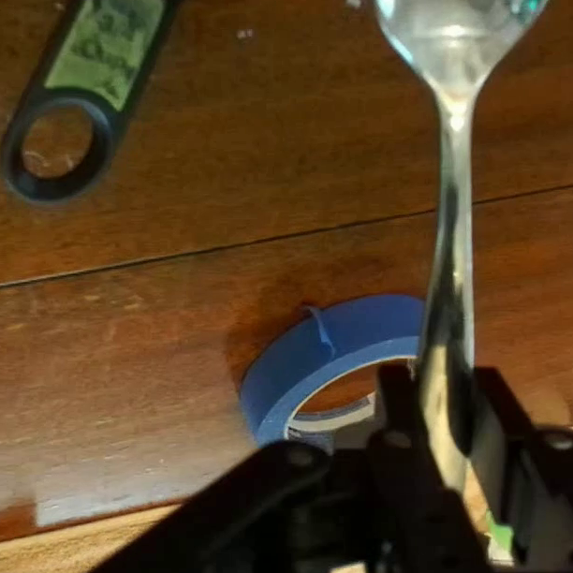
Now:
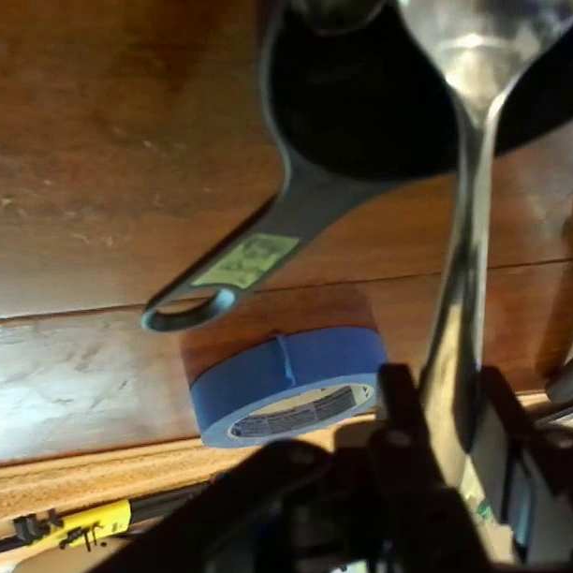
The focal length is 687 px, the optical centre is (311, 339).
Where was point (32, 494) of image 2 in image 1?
hidden
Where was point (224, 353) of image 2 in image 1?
[261, 340]
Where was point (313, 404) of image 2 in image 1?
hidden
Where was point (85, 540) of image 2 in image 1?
out of view
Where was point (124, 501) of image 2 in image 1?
out of view
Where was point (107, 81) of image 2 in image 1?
out of view
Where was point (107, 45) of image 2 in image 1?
out of view
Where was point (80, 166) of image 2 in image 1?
out of view
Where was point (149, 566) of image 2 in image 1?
on the gripper
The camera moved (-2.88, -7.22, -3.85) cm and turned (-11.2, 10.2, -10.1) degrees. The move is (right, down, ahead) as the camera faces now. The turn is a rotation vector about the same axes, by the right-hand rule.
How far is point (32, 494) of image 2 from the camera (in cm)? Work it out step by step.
In image 1: hidden, so can't triangulate
Estimated depth ~ 43.1 cm
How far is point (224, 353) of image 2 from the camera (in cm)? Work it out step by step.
In image 1: (261, 340)
Lens distortion: small
Without the rotation = (261, 340) rotated by (11.2, -10.2, 10.1) degrees = (146, 182)
Disparity in y = 182 - 353 = -171 px
Pixels from centre = 182 - 339 = -157 px
Depth = (focal length * move down - pixels from centre * move ahead) / disparity = (687 * (-7.22) - (-157) * (-3.85)) / (-171) = (-4960.14 - 604.45) / (-171) = -5564.59 / (-171) = 32.5 cm
